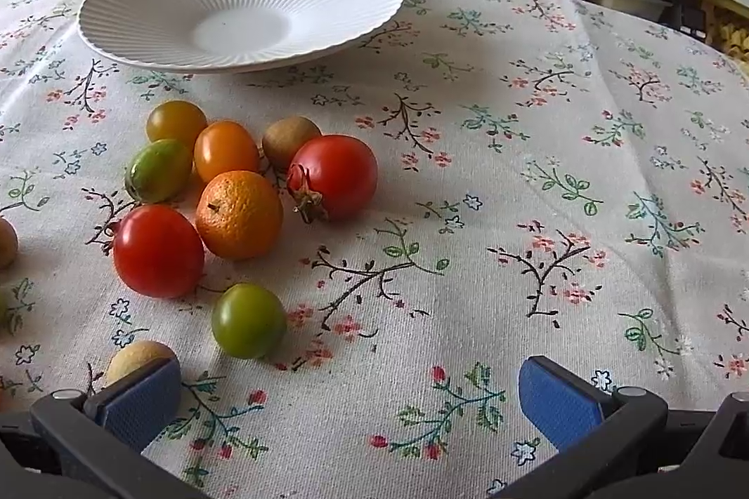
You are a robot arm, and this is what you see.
With 12 o'clock as straight ahead, which is closer to the direction of the flowered cloth near (593, 195) for a viewer at the camera looking where it looks: 9 o'clock or 3 o'clock? 3 o'clock.
Trimming the image upward from its lower edge, which of the small green fruit near (156, 173) or the green round tomato near (249, 321) is the last to be trimmed off? The small green fruit.
If the photo were flipped vertically, which side would the flowered cloth near (593, 195) be on, right or left? Right.
